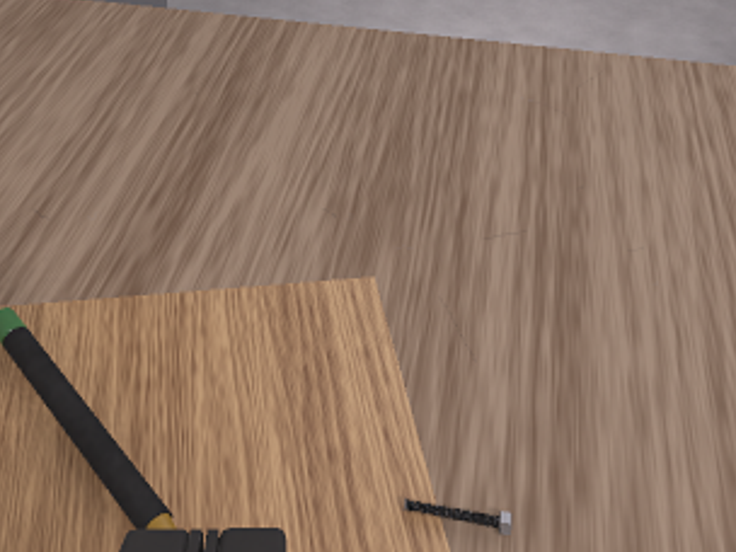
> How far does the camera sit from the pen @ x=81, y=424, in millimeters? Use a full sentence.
In camera coordinates, the pen @ x=81, y=424 has a depth of 277 mm.
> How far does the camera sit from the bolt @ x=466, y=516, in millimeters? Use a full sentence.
In camera coordinates, the bolt @ x=466, y=516 has a depth of 274 mm.
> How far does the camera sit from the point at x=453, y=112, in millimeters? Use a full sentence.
In camera coordinates, the point at x=453, y=112 has a depth of 435 mm.
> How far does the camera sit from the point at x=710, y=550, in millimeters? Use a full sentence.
In camera coordinates, the point at x=710, y=550 has a depth of 279 mm.
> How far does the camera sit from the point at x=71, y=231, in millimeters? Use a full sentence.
In camera coordinates, the point at x=71, y=231 has a depth of 357 mm.
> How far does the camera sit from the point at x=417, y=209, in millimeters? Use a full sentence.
In camera coordinates, the point at x=417, y=209 has a depth of 380 mm.
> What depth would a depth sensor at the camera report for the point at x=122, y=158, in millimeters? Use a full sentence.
As far as I can tell, the point at x=122, y=158 is 394 mm from the camera.
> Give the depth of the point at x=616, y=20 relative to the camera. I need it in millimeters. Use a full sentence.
The distance between the lens and the point at x=616, y=20 is 2025 mm.
